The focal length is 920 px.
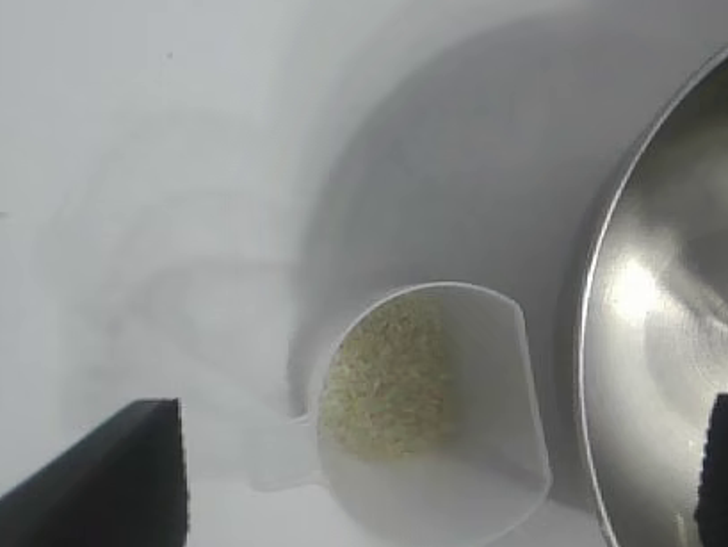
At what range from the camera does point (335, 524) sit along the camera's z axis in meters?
0.328

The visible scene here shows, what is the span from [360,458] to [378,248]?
0.074m

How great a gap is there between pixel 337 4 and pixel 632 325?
0.529ft

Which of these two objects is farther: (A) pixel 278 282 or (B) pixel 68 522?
(A) pixel 278 282

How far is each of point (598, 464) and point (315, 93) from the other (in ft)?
0.565

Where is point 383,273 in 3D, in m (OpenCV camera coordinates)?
(0.007, 0.000, 0.327)

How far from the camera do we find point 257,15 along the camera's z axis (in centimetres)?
31.2

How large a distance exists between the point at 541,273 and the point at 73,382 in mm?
165

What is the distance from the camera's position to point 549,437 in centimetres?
34.1

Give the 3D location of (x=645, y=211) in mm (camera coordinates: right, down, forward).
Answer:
(107, -24, 344)

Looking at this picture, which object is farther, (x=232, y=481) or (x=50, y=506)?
(x=232, y=481)

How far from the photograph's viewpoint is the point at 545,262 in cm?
34.0

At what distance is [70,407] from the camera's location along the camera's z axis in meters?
0.308

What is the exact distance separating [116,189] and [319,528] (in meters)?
0.133

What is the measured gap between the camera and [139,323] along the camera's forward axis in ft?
1.018

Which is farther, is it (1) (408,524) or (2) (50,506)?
(1) (408,524)

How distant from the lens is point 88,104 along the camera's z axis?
0.303 meters

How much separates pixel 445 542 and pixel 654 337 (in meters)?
0.110

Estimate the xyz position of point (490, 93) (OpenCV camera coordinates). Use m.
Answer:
(0.046, -0.066, 0.332)

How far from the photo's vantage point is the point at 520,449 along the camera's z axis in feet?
1.011

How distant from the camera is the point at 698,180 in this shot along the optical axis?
0.347 metres
